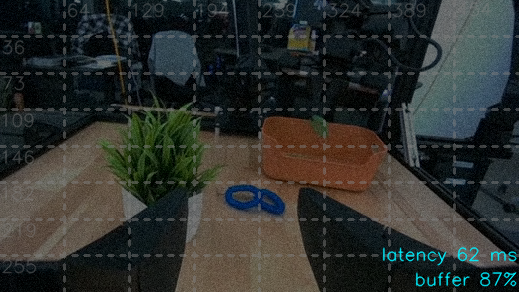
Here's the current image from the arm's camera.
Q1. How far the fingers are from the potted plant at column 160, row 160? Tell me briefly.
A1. Straight-line range from the fingertips to the potted plant at column 160, row 160: 203 millimeters.

